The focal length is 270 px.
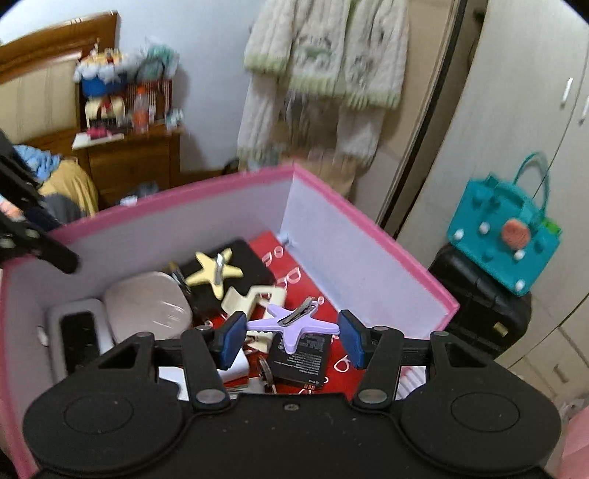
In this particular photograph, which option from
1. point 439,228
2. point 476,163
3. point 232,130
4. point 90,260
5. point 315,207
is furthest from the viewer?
point 232,130

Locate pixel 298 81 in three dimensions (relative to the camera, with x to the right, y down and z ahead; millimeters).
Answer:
(23, -557, 753)

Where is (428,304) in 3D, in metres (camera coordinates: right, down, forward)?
(0.110, 0.039, 0.198)

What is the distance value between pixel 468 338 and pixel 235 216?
2.484 feet

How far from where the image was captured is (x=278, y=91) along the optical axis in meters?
0.828

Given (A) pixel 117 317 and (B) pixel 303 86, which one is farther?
(B) pixel 303 86

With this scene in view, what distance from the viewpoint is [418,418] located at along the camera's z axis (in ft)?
0.150

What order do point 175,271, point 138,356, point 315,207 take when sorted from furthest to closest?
point 315,207 > point 175,271 > point 138,356

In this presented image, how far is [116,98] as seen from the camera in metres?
0.844

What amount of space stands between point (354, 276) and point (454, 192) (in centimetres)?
76.6

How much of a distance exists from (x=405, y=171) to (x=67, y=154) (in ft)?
4.768

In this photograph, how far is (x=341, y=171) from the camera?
1087mm

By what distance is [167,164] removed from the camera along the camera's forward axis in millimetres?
1029

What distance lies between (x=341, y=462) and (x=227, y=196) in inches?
9.42

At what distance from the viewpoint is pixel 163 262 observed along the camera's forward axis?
247mm

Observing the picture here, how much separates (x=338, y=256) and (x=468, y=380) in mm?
215

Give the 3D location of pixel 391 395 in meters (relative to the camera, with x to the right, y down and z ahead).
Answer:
(0.023, 0.033, 0.055)

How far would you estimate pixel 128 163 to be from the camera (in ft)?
3.034

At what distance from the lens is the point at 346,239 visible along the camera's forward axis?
0.252 meters

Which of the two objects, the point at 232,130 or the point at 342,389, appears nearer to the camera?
the point at 342,389

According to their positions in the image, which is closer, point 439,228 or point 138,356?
point 138,356

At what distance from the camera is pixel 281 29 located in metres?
0.605

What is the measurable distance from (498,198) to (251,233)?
2.040 feet
